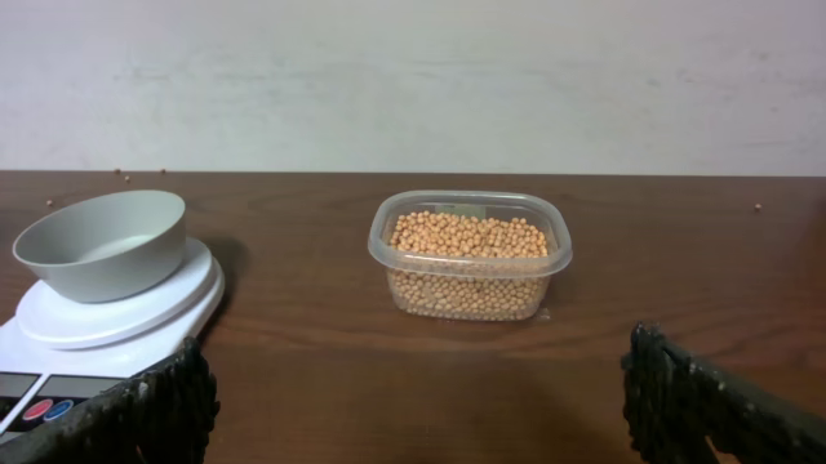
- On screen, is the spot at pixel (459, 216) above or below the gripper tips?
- In the image, the spot at pixel (459, 216) is above the gripper tips.
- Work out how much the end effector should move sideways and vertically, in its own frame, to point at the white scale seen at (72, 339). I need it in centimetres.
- Move the gripper 24.0cm to the left and 12.2cm down.
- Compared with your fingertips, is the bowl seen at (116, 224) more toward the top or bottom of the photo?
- The bowl seen at (116, 224) is closer to the top edge than the fingertips.
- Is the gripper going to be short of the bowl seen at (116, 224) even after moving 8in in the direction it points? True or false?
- True
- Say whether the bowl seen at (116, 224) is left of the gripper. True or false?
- True
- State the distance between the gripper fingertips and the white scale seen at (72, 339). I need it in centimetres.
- It's 31.4cm.
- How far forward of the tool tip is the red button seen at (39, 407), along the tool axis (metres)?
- I'd say 0.122m.
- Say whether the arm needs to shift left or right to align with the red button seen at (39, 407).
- left
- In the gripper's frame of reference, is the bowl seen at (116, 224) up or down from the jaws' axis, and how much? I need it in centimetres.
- The gripper's vertical error to the bowl seen at (116, 224), expressed in its own frame, is 8.5cm down.
